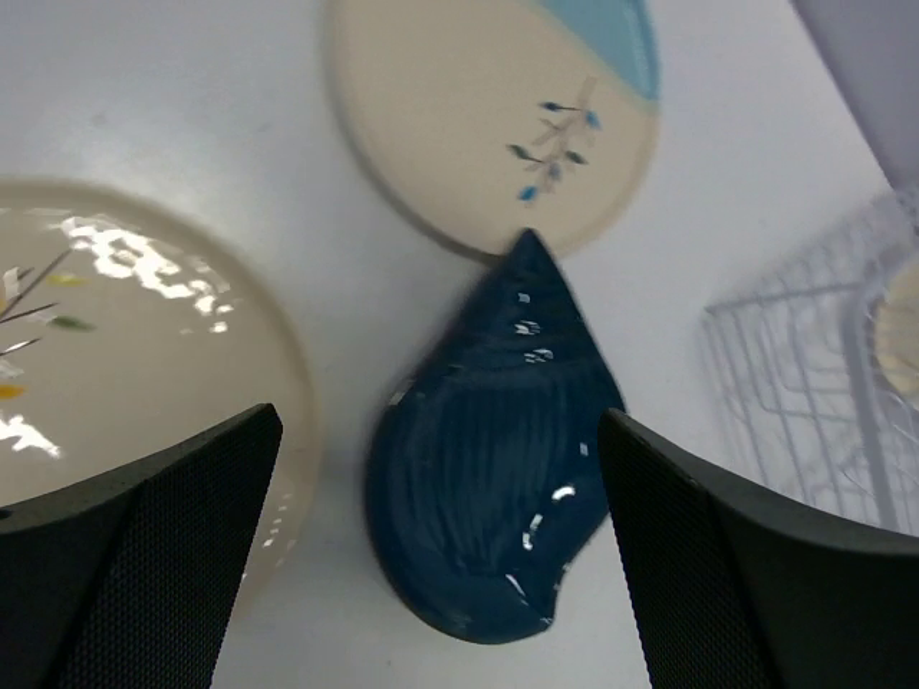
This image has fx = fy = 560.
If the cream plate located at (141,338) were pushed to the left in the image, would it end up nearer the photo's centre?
no

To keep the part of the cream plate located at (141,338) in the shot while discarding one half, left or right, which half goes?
right

